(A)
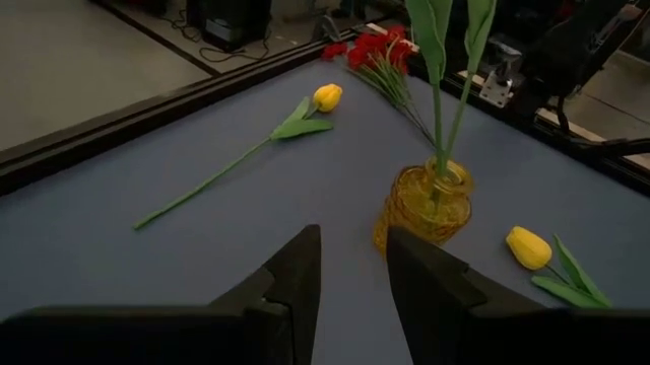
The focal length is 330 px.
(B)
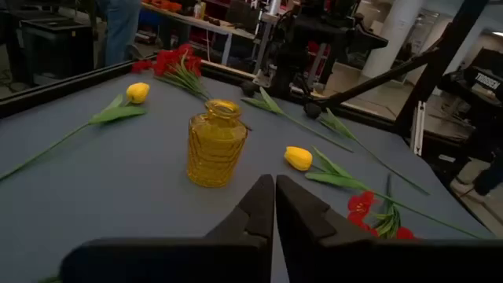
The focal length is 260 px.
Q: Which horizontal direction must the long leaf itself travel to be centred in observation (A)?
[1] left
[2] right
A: [1] left
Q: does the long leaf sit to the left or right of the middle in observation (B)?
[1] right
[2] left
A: [2] left
